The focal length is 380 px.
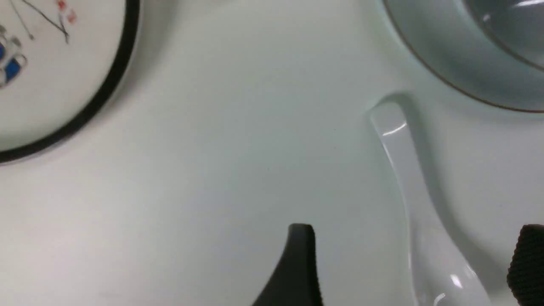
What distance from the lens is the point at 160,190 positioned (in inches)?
9.01

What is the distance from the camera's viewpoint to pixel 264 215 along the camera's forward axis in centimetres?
23.1

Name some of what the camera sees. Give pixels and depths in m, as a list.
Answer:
- plain white soup spoon (408,178): 0.229 m

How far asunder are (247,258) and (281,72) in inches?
4.46

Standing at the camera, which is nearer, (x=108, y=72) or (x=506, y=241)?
(x=108, y=72)

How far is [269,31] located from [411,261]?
6.35 inches

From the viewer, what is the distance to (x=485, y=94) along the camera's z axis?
0.209 meters

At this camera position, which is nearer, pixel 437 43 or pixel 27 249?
pixel 437 43

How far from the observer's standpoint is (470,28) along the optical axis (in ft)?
0.657

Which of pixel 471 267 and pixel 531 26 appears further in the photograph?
pixel 471 267

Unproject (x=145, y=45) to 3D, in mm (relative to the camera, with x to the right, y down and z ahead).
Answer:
(-72, -64, 218)

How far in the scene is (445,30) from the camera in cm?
20.2

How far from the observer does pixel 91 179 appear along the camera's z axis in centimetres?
22.8

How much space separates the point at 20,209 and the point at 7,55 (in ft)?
0.295

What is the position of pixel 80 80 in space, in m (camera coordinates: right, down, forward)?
(-0.106, -0.042, 0.211)

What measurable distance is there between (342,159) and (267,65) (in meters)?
0.070

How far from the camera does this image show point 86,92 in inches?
8.33

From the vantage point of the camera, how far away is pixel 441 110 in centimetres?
22.4
